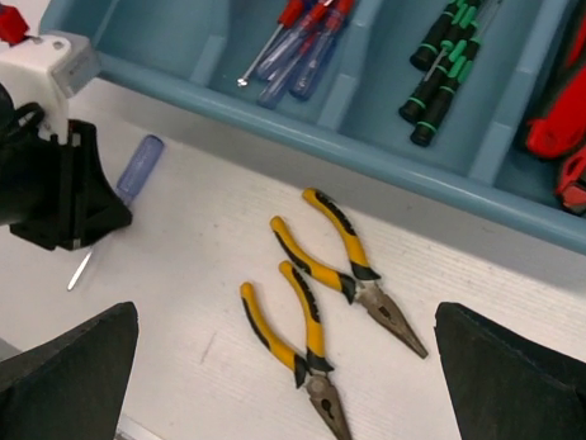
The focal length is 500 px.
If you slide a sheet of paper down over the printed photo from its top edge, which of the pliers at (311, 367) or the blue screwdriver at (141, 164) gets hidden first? the blue screwdriver
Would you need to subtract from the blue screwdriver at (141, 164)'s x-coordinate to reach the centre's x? no
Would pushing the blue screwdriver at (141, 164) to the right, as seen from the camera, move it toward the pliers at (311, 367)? yes
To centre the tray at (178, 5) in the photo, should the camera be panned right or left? left
